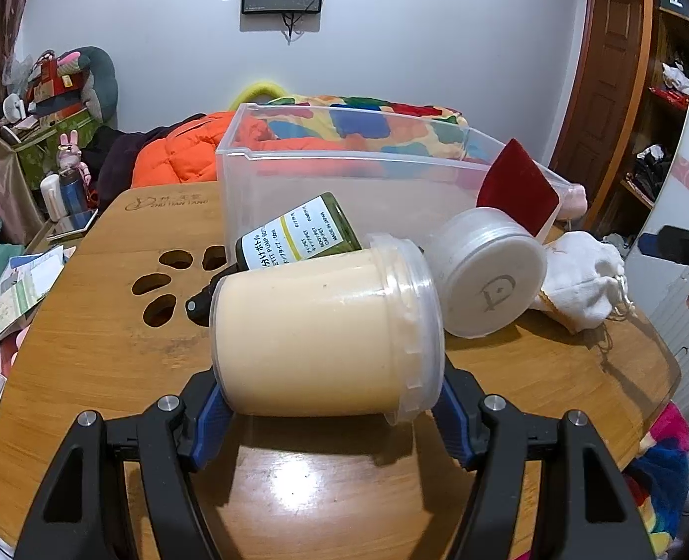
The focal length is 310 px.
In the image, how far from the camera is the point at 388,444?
4.31 inches

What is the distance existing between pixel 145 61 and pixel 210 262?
174.1 centimetres

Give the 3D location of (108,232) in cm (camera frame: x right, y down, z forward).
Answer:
(-19.5, -3.7, 19.4)

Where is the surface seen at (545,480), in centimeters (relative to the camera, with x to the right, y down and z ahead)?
(5.7, 5.7, 5.8)

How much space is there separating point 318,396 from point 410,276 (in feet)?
0.137

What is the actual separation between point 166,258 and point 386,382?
176mm

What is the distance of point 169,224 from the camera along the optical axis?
209 millimetres

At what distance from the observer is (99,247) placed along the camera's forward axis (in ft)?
0.586

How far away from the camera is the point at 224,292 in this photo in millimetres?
89

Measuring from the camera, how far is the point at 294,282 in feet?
0.286

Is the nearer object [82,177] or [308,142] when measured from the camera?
[308,142]

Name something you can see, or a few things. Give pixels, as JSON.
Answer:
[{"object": "clear plastic bin", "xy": [334, 177]}]

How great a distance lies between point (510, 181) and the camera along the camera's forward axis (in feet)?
0.518

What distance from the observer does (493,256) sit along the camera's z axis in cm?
12.1

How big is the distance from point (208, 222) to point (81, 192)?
900 millimetres

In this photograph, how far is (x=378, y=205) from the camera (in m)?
0.166

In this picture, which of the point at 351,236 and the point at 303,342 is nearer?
the point at 303,342

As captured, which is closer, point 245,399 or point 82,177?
point 245,399
